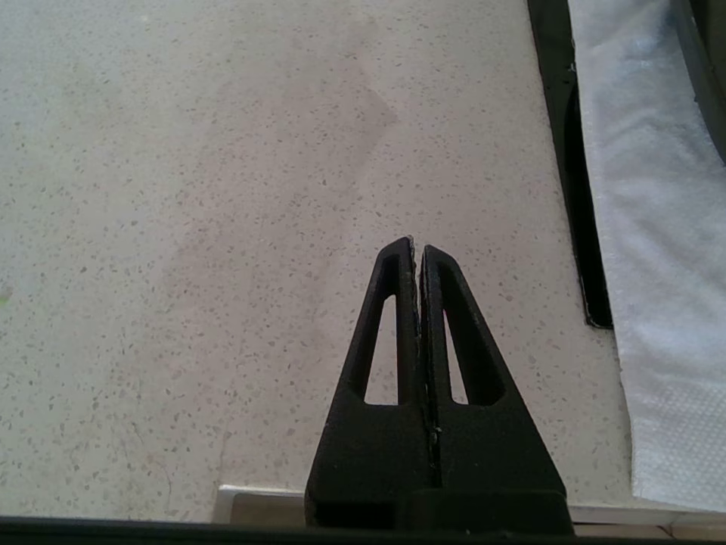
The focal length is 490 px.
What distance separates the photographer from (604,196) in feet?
1.133

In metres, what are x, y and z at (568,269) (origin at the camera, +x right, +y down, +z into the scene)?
(0.136, -0.002, 0.325)

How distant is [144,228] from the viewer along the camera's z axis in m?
0.341

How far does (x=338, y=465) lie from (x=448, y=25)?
1.509 ft

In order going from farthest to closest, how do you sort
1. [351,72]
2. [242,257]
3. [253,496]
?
[351,72] > [242,257] > [253,496]

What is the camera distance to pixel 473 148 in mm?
377

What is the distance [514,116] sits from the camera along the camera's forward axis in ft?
1.290

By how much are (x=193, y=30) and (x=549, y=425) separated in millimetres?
433

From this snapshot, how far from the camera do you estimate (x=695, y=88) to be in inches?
12.72

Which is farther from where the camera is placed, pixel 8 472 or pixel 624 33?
pixel 624 33

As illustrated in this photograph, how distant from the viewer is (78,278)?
1.059ft

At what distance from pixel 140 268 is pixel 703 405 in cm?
35.6

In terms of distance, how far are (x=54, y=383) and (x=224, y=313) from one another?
0.348ft

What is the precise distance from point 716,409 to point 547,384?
0.310 ft

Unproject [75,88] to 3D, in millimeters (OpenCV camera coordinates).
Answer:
(-239, -152, 407)

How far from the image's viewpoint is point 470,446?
0.258 feet

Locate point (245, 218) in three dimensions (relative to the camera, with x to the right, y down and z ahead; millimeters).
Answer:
(-83, -38, 345)

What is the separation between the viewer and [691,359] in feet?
0.950

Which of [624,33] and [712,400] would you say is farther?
[624,33]

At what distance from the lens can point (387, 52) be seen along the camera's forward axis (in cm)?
43.1

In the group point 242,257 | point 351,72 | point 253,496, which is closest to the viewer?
point 253,496

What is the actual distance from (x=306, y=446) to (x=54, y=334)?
175 millimetres

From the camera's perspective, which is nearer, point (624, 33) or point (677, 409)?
point (677, 409)
